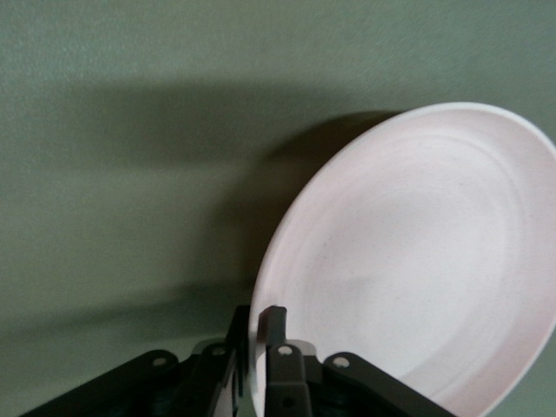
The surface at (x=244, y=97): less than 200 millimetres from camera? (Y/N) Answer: Y
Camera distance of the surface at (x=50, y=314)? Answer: 135 millimetres
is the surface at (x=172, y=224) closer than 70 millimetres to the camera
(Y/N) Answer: N
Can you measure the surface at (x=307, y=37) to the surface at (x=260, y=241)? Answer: 87 millimetres
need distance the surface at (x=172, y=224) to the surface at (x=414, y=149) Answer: 111 millimetres
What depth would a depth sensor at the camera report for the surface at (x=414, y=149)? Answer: 152 millimetres
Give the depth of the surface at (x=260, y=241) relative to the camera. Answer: 154 millimetres
